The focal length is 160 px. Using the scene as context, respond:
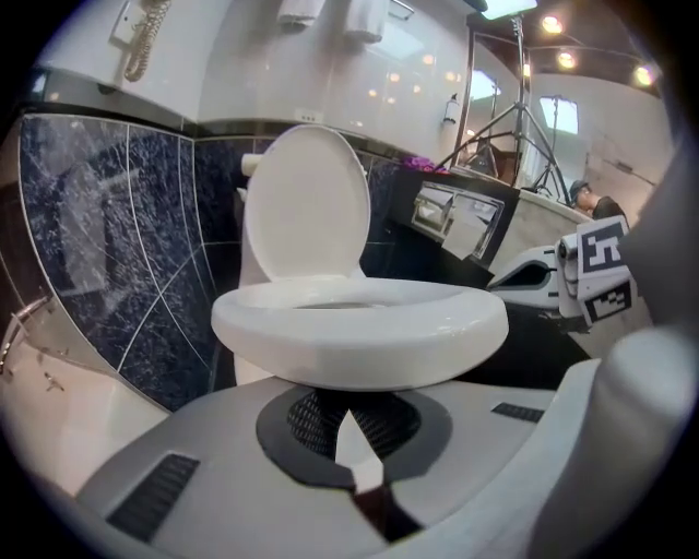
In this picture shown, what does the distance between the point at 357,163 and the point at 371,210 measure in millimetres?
328

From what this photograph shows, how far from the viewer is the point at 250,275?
19.06 inches

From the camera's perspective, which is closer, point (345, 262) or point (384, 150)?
point (345, 262)

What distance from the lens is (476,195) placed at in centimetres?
35.9

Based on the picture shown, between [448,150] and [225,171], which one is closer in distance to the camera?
[225,171]

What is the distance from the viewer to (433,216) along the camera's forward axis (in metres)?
0.51

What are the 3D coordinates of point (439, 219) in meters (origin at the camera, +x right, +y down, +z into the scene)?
(0.314, -0.193, 0.490)

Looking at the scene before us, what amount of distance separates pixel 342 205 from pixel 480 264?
0.43 metres

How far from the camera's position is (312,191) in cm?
42.0

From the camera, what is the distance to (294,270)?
47.1cm

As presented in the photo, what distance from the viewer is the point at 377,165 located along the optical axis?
24.57 inches

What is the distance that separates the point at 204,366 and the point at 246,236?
52.7cm

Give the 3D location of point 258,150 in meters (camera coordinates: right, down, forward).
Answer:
(-0.308, -0.454, 0.459)

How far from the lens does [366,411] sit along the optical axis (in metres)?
0.08

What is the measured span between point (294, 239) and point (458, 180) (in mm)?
522

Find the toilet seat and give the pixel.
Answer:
(360, 343)

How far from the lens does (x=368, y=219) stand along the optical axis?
49.4 cm

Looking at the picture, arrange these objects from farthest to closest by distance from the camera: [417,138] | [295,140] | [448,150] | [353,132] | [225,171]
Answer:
[448,150], [417,138], [353,132], [225,171], [295,140]
